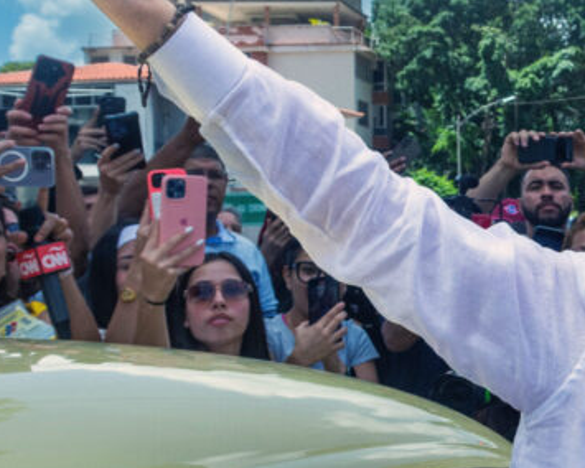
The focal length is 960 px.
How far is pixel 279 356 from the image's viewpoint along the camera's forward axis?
4075 mm

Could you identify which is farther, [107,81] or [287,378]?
[107,81]

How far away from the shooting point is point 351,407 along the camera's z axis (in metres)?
1.68

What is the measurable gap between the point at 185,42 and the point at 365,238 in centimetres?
42

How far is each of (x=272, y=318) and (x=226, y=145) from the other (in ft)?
9.38

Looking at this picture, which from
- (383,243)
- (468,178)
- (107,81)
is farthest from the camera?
(107,81)

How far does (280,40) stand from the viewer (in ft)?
167

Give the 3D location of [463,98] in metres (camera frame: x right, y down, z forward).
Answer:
(7.58, -6.01, 41.96)

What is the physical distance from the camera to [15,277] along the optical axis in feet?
14.2

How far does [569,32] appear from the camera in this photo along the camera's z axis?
4150 cm

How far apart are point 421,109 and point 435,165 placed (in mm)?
2728

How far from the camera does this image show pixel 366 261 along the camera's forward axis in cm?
149

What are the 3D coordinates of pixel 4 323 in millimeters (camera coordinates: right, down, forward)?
(-1005, 310, 3517)

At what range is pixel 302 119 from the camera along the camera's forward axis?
1505 mm

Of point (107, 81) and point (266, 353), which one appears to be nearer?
point (266, 353)

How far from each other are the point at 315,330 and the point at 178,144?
39.8 inches

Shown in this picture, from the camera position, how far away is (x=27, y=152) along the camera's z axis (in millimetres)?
3989

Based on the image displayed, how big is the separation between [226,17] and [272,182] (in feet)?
175

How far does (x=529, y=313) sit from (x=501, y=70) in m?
41.2

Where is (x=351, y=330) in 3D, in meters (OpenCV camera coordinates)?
(0.27, 0.44, 4.42)

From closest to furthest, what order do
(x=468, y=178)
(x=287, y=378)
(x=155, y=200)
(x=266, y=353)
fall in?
(x=287, y=378) < (x=155, y=200) < (x=266, y=353) < (x=468, y=178)

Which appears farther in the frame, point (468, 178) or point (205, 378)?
point (468, 178)

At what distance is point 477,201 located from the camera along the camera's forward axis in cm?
604
